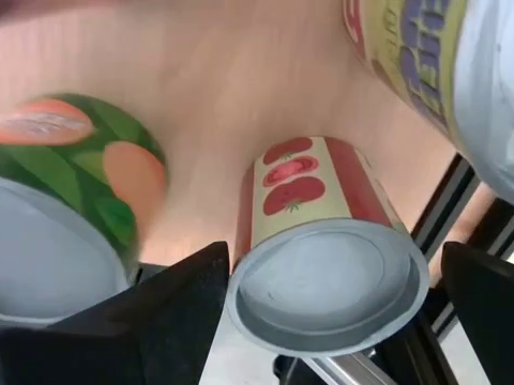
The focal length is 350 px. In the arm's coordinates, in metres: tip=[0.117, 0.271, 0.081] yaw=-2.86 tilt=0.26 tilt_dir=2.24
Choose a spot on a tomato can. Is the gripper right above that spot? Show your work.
Tomato can: pixel (327, 272)
Spot straight below the gripper: (341, 254)
Gap right in the image ≈ -0.004 m
Gap up in the image ≈ -0.007 m
Image right, in the arm's axes = (cos(yaw), sin(yaw)) = (cos(-2.86), sin(-2.86)) = (-0.961, -0.278)
Image up, in the arm's axes = (-sin(yaw), cos(yaw)) = (0.278, -0.961)
Move = gap right · image right + gap up · image up = -0.004 · (-0.961, -0.278) + (-0.007) · (0.278, -0.961) = (0.002, 0.008) m
Goal = tip + move = (0.117, 0.271) + (0.002, 0.008) = (0.119, 0.279) m
Length of the move = √(0.002² + 0.008²) = 0.008 m
Lined up (within 0.02 m)? 0.008 < 0.02, so yes
